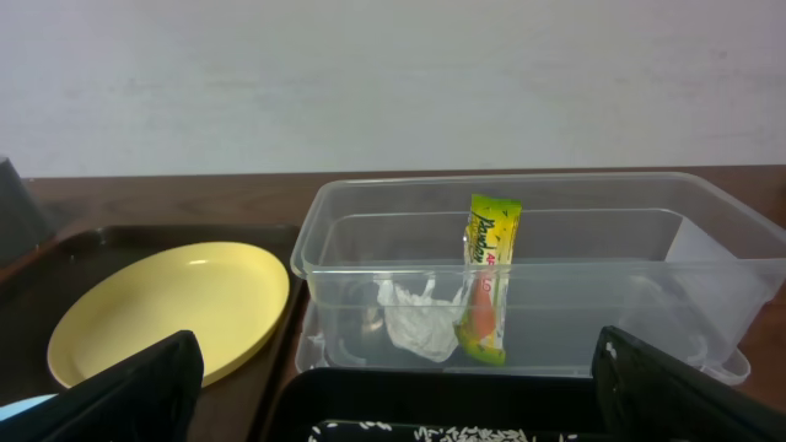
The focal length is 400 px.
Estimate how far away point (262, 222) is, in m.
0.500
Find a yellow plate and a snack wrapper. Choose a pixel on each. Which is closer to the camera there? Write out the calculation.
Yellow plate: pixel (209, 287), depth ≈ 38.2 cm
Snack wrapper: pixel (489, 235), depth ≈ 32.4 cm
Comparison: 32.4 < 38.2
Closer to the camera: snack wrapper
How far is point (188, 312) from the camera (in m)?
0.356
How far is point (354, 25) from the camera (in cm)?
52.3
